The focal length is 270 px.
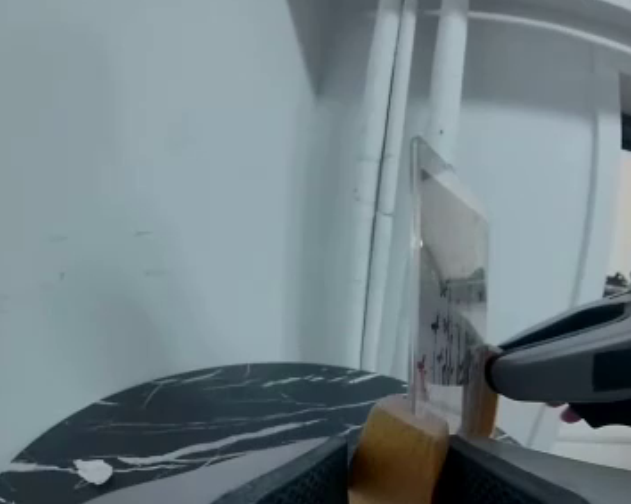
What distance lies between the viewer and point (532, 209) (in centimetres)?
69.8

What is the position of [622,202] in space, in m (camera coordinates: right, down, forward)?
(1.515, -0.364, 0.837)

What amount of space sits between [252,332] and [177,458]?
19.64 inches

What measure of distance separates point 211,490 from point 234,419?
411 millimetres

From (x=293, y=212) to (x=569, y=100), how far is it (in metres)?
1.028

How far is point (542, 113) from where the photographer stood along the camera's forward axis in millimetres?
670

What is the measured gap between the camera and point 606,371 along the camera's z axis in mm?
58

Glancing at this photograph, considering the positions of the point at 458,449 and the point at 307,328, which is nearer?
the point at 458,449

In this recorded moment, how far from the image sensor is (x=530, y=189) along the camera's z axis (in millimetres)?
701

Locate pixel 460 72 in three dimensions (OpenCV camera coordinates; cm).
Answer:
(36.0, -51.8, 62.6)

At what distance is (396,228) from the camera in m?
0.711

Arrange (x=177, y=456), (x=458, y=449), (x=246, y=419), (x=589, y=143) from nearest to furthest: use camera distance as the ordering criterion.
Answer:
(x=458, y=449), (x=177, y=456), (x=246, y=419), (x=589, y=143)

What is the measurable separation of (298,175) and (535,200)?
79.7 cm

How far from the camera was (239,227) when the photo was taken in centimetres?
73.9

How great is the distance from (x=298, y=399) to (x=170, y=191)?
1.577ft

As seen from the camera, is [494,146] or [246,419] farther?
[494,146]

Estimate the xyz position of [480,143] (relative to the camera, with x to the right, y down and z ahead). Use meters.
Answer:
(0.512, -0.382, 0.767)

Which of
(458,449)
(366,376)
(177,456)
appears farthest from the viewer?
(366,376)

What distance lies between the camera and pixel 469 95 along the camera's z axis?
0.774 metres

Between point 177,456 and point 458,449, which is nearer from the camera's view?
point 458,449

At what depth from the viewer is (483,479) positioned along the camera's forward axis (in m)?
0.047

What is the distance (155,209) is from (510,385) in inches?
24.15

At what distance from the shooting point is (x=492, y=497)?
0.136 ft
